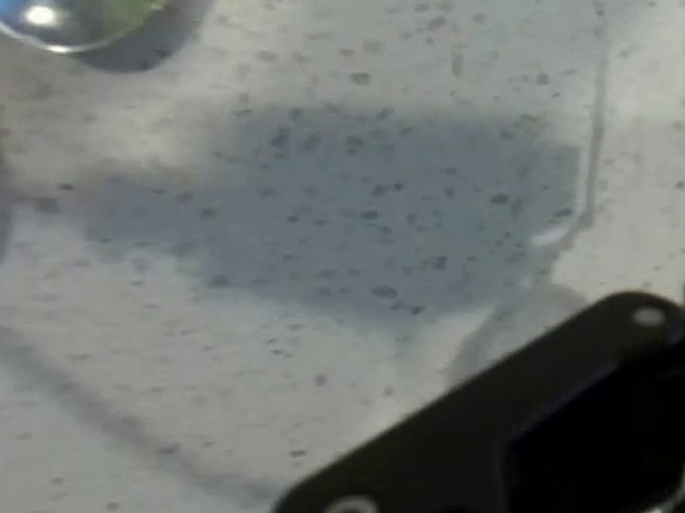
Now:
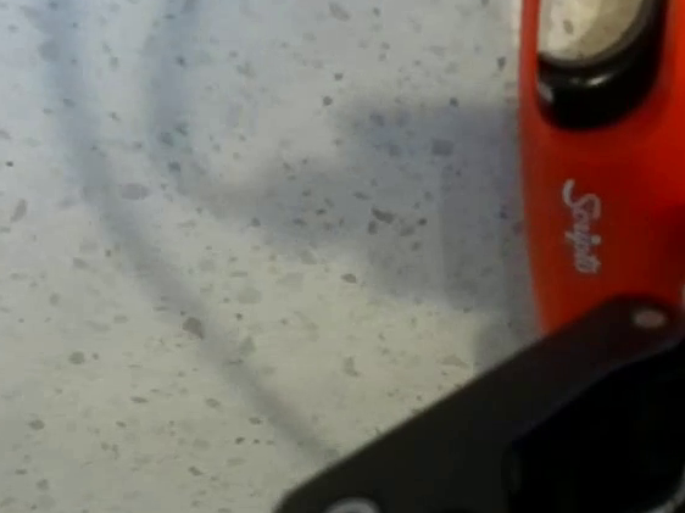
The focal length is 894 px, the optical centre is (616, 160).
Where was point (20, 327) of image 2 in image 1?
out of view
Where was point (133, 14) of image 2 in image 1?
out of view
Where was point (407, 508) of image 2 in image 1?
on the gripper
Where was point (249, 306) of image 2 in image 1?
out of view
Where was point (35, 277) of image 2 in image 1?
out of view
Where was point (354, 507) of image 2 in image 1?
on the gripper
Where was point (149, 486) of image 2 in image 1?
out of view
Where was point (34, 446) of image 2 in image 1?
out of view
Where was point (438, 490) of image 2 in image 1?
on the gripper
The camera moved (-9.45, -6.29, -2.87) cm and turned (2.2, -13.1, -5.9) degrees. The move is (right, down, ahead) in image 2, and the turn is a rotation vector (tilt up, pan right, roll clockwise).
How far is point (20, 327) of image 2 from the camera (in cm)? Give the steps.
In image 1: out of view, so can't triangulate
Depth by eye ≈ 19.5 cm
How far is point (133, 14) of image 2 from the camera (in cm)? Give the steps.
In image 1: out of view, so can't triangulate
Depth by eye ≈ 16.8 cm
